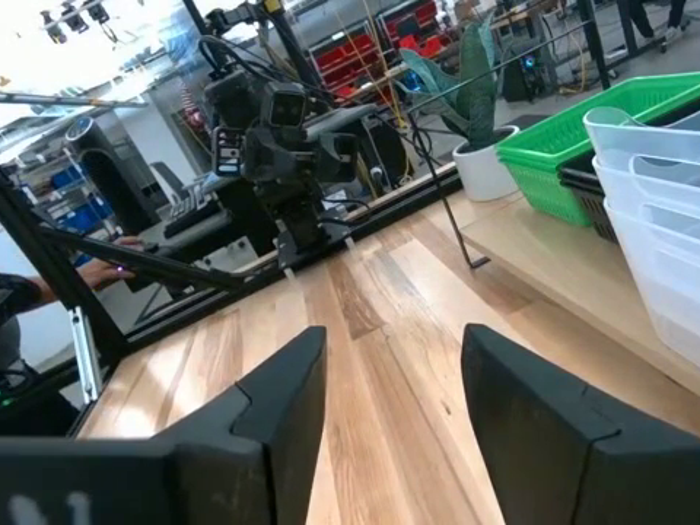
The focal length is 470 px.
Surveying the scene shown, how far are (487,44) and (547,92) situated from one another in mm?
3244

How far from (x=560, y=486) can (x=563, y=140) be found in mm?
465

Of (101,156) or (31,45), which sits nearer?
(101,156)

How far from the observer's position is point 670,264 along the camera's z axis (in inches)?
8.06

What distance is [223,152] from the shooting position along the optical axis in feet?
1.826

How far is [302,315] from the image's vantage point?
0.576 meters

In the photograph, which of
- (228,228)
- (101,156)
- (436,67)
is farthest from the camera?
(101,156)

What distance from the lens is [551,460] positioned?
6.9 cm

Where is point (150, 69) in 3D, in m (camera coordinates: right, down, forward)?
(-1.485, -1.441, 3.510)

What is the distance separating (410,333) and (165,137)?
367.9 cm

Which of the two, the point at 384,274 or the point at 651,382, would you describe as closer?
the point at 651,382

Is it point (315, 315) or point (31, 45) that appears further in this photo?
point (31, 45)

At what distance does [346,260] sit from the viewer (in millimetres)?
671

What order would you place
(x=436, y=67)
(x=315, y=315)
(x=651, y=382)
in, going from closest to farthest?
(x=651, y=382) → (x=315, y=315) → (x=436, y=67)

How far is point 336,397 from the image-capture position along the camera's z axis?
405mm

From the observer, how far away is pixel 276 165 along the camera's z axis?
1.789 ft

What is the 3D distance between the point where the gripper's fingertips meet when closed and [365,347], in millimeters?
348

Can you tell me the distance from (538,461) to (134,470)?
2.40 inches

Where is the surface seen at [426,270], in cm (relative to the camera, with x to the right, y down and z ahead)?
(8.6, 0.9, 53.2)

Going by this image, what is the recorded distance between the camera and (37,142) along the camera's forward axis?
11.329 feet

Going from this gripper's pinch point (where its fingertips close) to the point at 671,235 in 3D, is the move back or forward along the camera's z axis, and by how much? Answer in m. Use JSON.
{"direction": "forward", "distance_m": 0.087}

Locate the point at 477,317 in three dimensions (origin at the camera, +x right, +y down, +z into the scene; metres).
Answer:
(0.112, 0.048, 0.414)

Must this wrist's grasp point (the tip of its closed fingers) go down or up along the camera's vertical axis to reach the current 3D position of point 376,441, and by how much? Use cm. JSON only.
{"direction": "down", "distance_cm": 10.9}

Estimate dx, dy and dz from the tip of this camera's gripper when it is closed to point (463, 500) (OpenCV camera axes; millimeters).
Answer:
(54, 118, 160)

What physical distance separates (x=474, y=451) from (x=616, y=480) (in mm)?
261

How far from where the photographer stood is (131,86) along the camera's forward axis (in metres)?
3.522

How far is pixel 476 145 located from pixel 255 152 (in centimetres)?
30.7
